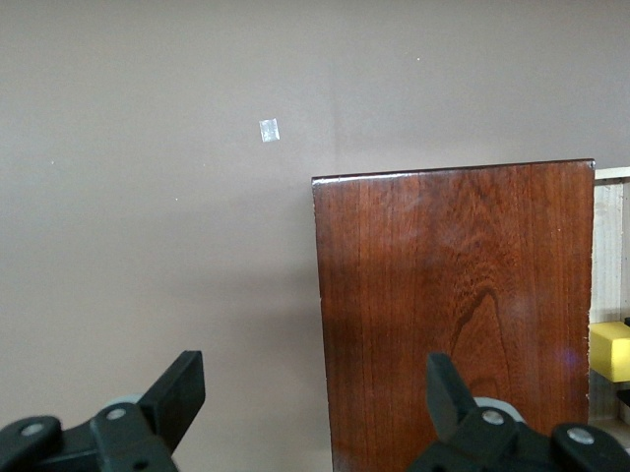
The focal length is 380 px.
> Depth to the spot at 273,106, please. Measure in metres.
0.53 m.
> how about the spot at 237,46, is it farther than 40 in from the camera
No.
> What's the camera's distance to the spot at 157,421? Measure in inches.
5 in.
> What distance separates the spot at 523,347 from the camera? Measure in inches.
14 in.
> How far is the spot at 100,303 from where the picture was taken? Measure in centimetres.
57 cm.
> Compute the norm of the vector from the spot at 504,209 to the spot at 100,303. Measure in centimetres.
56 cm.
